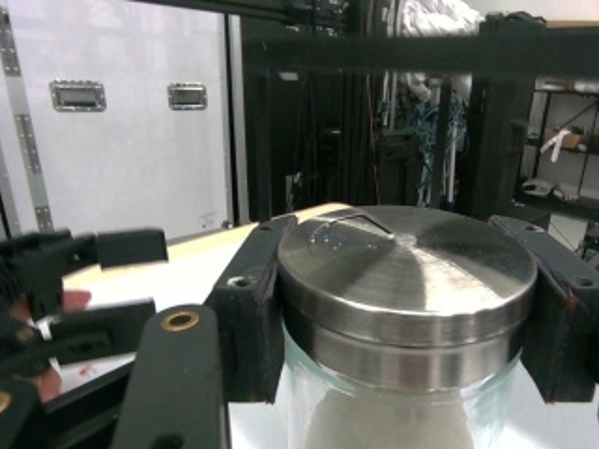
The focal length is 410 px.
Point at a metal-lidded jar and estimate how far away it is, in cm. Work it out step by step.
Location: (407, 281)
Edges: (287, 327), (519, 327)
Size in pixels = 519 - 287 = 232 px
Actual size: about 4.2 cm
Distance = focal length * actual size / size in pixels = 410 * 4.2 / 232 = 7.4 cm
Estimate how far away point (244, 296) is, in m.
0.07
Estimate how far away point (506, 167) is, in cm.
230.6
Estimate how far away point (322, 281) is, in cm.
7.2
